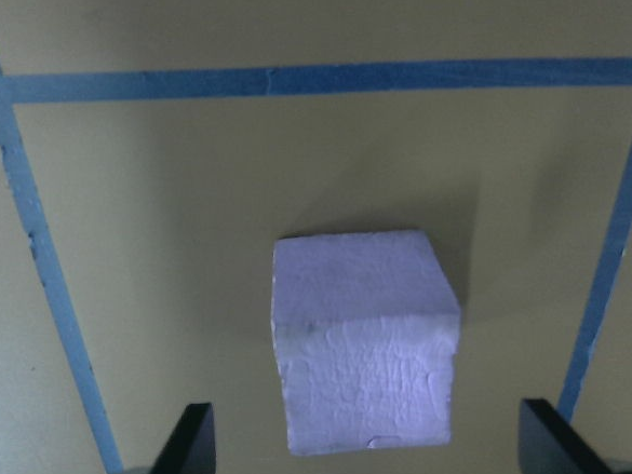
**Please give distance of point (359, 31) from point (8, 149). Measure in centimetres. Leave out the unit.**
13.6

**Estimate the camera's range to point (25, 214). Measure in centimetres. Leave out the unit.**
20.0

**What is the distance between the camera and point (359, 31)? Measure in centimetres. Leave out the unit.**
16.8

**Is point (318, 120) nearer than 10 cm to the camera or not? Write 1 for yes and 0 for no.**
0

